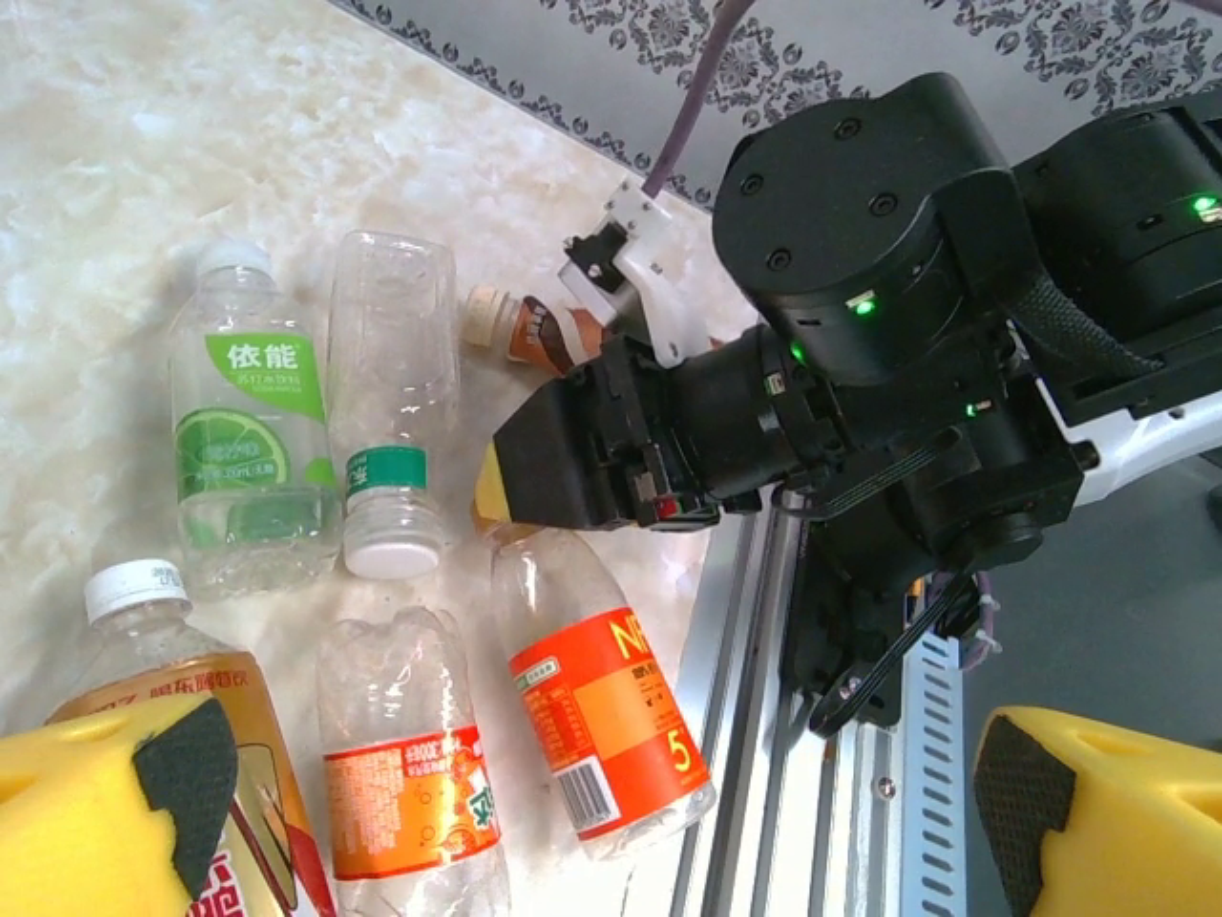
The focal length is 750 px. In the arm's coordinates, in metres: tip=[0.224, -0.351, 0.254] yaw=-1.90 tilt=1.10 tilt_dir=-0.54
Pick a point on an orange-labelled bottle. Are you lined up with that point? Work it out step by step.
Orange-labelled bottle: at (594, 734)
Where the gripper would land if lowered straight down: (372, 882)
Gap right in the image ≈ 0.072 m
Gap up in the image ≈ 0.053 m
Image right, in the arm's axes = (cos(yaw), sin(yaw)) = (cos(-1.90), sin(-1.90)) = (-0.323, -0.946)
Image up, in the arm's axes = (-sin(yaw), cos(yaw)) = (0.946, -0.323)
Move = gap right × image right + gap up × image up = 0.072 × (-0.323, -0.946) + 0.053 × (0.946, -0.323) = (0.027, -0.085) m
Goal = tip + move = (0.224, -0.351) + (0.027, -0.085) = (0.251, -0.436) m
Distance to move = √(0.027² + (-0.085)²) = 0.089 m
Lined up (within 0.02 m)? 0.089 ≥ 0.02, so no
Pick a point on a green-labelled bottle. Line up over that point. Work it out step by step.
Green-labelled bottle: at (251, 430)
Where the gripper would land if lowered straight down: (372, 882)
Gap right in the image ≈ -0.075 m
Gap up in the image ≈ 0.148 m
Image right, in the arm's axes = (cos(yaw), sin(yaw)) = (cos(-1.90), sin(-1.90)) = (-0.323, -0.946)
Image up, in the arm's axes = (-sin(yaw), cos(yaw)) = (0.946, -0.323)
Move = gap right × image right + gap up × image up = -0.075 × (-0.323, -0.946) + 0.148 × (0.946, -0.323) = (0.164, 0.023) m
Goal = tip + move = (0.224, -0.351) + (0.164, 0.023) = (0.388, -0.328) m
Distance to move = √(0.164² + 0.023²) = 0.166 m
Lined up already (within 0.02 m)? 0.166 ≥ 0.02, so no
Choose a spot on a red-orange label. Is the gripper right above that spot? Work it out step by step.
Red-orange label: at (405, 791)
Where the gripper would land if lowered straight down: (372, 882)
Gap right in the image ≈ 0.005 m
Gap up in the image ≈ 0.027 m
Image right, in the arm's axes = (cos(yaw), sin(yaw)) = (cos(-1.90), sin(-1.90)) = (-0.323, -0.946)
Image up, in the arm's axes = (-sin(yaw), cos(yaw)) = (0.946, -0.323)
Move = gap right × image right + gap up × image up = 0.005 × (-0.323, -0.946) + 0.027 × (0.946, -0.323) = (0.024, -0.013) m
Goal = tip + move = (0.224, -0.351) + (0.024, -0.013) = (0.248, -0.364) m
Distance to move = √(0.024² + (-0.013)²) = 0.027 m
Lined up (within 0.02 m)? 0.027 ≥ 0.02, so no
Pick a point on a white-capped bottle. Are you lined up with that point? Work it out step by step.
White-capped bottle: at (144, 612)
Where the gripper would land if lowered straight down: (372, 882)
Gap right in the image ≈ -0.091 m
Gap up in the image ≈ 0.078 m
Image right, in the arm's axes = (cos(yaw), sin(yaw)) = (cos(-1.90), sin(-1.90)) = (-0.323, -0.946)
Image up, in the arm's axes = (-sin(yaw), cos(yaw)) = (0.946, -0.323)
Move = gap right × image right + gap up × image up = -0.091 × (-0.323, -0.946) + 0.078 × (0.946, -0.323) = (0.103, 0.061) m
Goal = tip + move = (0.224, -0.351) + (0.103, 0.061) = (0.327, -0.290) m
Distance to move = √(0.103² + 0.061²) = 0.120 m
Lined up (within 0.02 m)? 0.120 ≥ 0.02, so no
